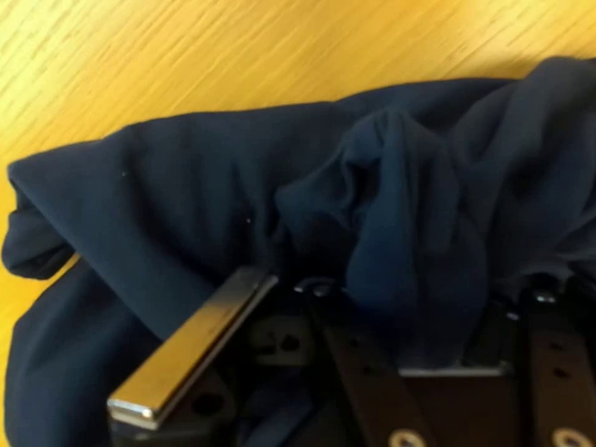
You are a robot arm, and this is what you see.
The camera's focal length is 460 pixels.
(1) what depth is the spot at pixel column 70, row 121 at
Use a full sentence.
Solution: In this image, the depth of the spot at pixel column 70, row 121 is roughly 187 millimeters.
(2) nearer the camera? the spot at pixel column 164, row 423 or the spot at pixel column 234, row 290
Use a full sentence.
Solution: From the camera's viewpoint, the closer of the spot at pixel column 164, row 423 and the spot at pixel column 234, row 290 is the spot at pixel column 164, row 423.
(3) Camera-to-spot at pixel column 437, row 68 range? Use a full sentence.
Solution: The distance from the camera to the spot at pixel column 437, row 68 is 171 millimeters.
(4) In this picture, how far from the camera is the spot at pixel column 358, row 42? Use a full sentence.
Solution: The spot at pixel column 358, row 42 has a depth from the camera of 170 millimeters.
